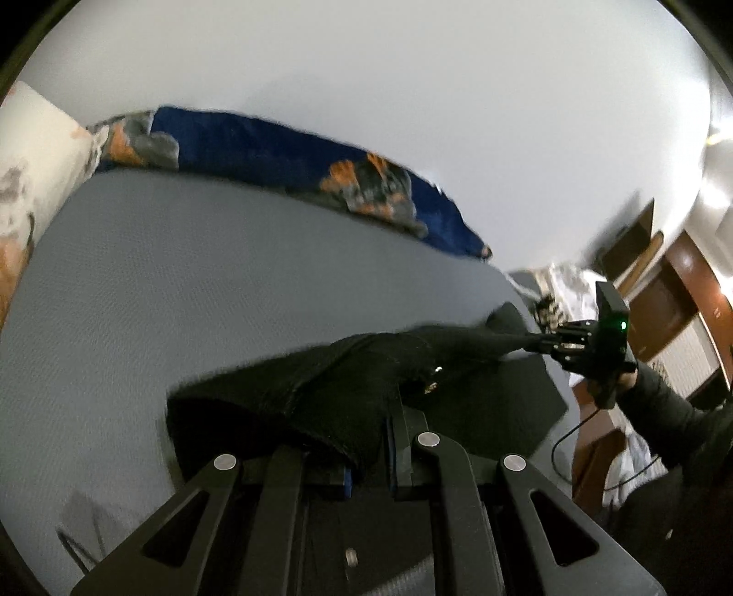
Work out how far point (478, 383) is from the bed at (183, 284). 43.2 cm
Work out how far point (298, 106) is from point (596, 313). 163.5 cm
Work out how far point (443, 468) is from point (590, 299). 164.4 cm
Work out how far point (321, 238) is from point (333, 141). 18.0 cm
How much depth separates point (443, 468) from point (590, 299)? 112.0 cm
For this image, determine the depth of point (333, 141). 42.6 cm
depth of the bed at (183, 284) 24.9 cm
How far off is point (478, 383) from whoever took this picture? 41.9 cm
